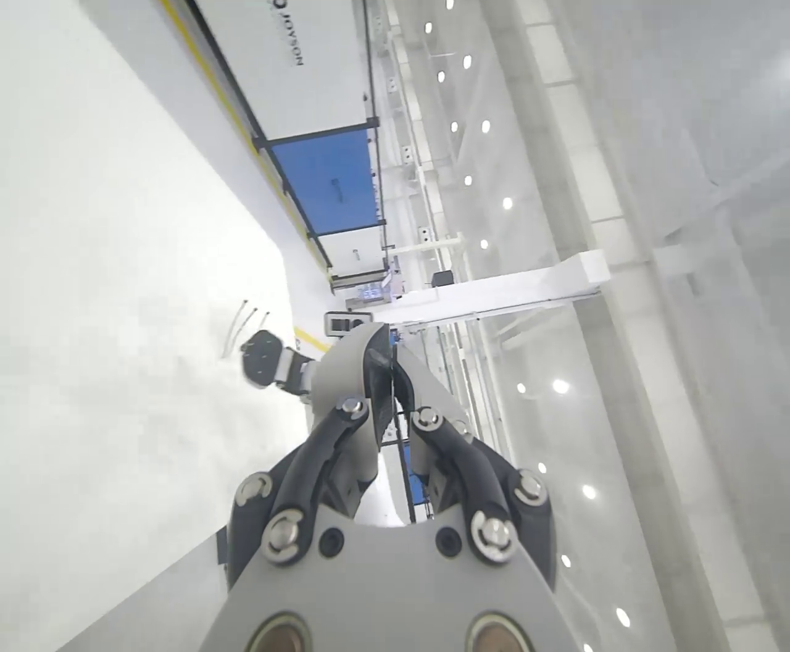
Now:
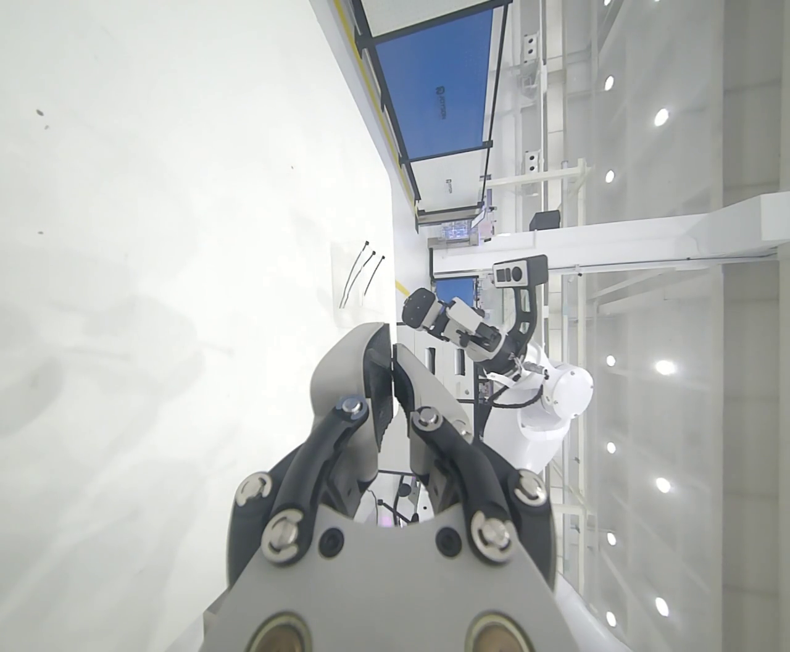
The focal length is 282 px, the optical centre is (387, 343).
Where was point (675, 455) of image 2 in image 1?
[590, 462]
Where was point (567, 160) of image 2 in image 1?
[450, 233]
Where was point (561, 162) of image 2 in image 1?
[446, 235]
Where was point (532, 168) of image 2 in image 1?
[426, 239]
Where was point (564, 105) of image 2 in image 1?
[440, 194]
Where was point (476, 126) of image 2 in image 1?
[370, 208]
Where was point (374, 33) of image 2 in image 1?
[269, 138]
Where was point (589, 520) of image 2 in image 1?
hidden
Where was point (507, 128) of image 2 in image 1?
[400, 209]
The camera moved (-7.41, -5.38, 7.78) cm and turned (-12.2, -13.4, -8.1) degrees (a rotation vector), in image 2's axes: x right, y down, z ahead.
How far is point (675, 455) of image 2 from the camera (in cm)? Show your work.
Same point in image 1: (590, 462)
Lens distortion: too large to triangulate
Depth by eye: about 286.0 cm
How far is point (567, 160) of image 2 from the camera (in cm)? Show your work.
Same point in image 1: (450, 233)
Lens distortion: small
Corrected for the turn = (450, 233) rotated by (12.2, 13.4, 8.1) degrees = (561, 158)
Disparity in x = 561 - 567 = -6 px, too small to triangulate
Depth by eye: about 408.1 cm
